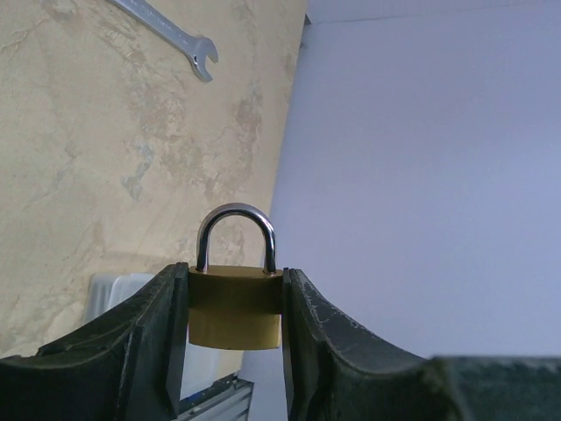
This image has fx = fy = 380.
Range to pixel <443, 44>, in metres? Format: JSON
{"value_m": 0.700}
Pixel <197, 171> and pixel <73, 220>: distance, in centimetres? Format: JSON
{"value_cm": 18.4}
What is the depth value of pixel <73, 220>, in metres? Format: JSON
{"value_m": 0.303}
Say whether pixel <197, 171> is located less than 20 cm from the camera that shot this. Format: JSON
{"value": false}
